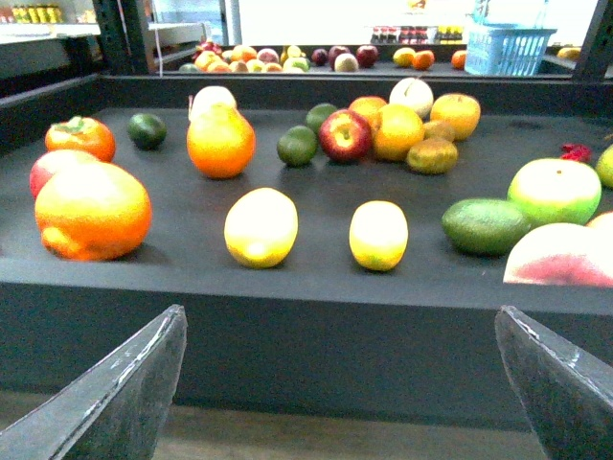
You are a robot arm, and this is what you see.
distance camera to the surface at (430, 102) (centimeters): 75.9
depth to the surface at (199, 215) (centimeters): 46.0
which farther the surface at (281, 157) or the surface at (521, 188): surface at (281, 157)
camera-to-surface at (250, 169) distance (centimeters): 59.0
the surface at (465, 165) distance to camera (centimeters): 60.2
